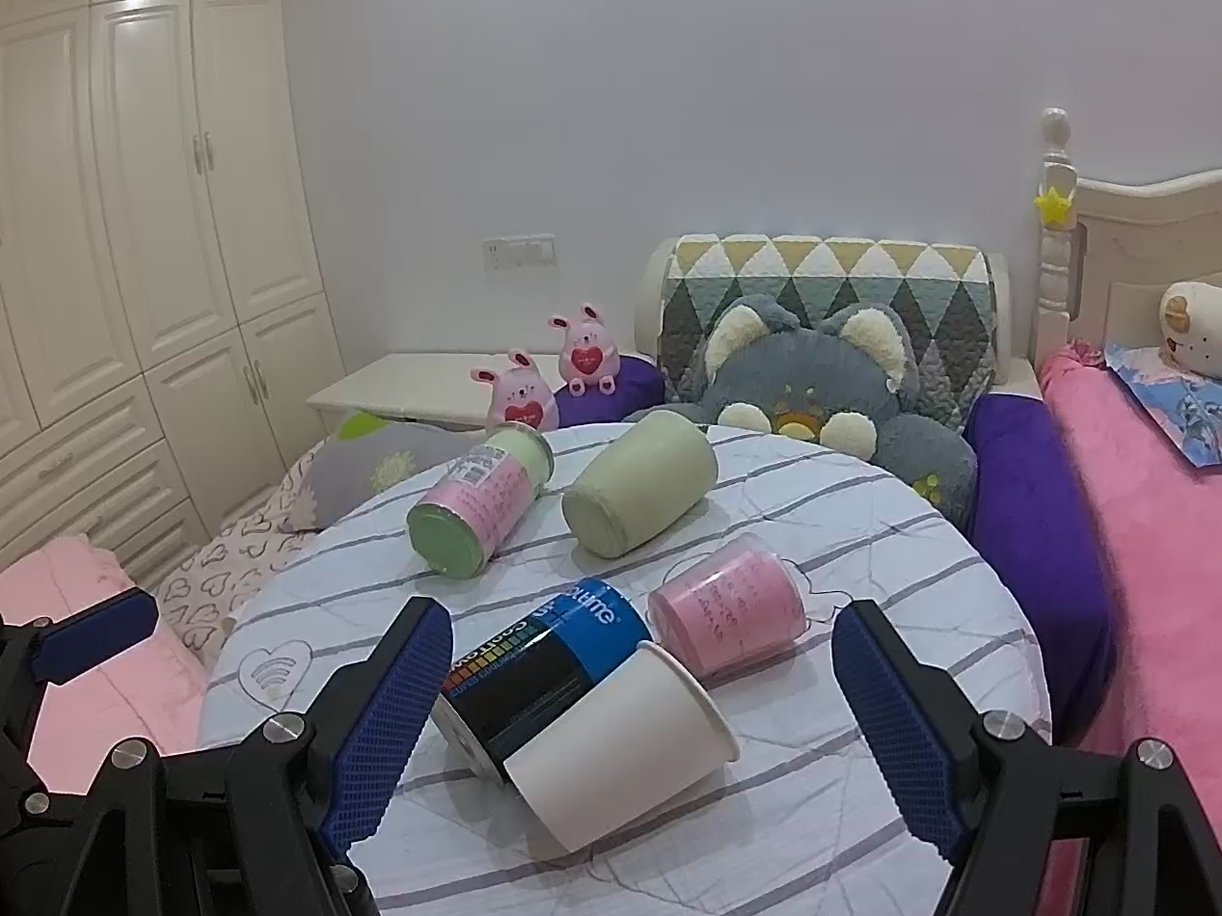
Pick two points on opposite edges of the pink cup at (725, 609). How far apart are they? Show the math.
True span ~ 5.9 cm
Endpoints: (696, 564), (757, 658)
Apparent span = sqrt((757 - 696)**2 + (658 - 564)**2) = 112 px
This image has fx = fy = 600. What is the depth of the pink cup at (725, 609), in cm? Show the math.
Distance = focal length * true span / apparent span = 600 * 5.9 / 112 = 31.6 cm
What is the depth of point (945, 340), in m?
0.921
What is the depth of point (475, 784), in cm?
25.5
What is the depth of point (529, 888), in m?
0.202
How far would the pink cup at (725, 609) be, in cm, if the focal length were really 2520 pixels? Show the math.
Distance = focal length * true span / apparent span = 2520 * 5.9 / 112 = 132.8 cm
